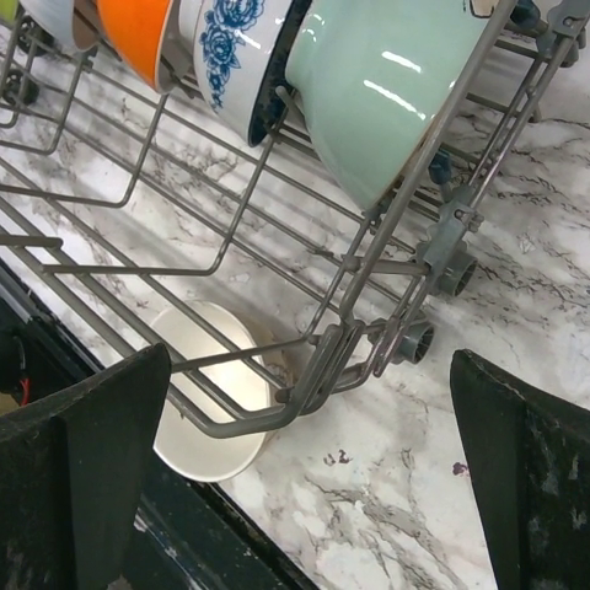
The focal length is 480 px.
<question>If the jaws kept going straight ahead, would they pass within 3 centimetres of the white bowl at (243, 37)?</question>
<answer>Nope.</answer>
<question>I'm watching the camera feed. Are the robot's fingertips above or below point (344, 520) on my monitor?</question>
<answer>Above.</answer>
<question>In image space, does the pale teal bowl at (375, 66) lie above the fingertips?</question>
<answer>Yep.</answer>
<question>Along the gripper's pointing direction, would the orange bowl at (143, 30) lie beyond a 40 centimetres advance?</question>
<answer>Nope.</answer>
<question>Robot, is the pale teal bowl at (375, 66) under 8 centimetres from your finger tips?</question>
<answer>Nope.</answer>
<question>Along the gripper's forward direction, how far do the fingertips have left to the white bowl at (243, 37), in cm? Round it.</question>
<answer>14 centimetres.</answer>
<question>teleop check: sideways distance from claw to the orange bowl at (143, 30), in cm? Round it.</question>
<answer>Left 9 centimetres.</answer>
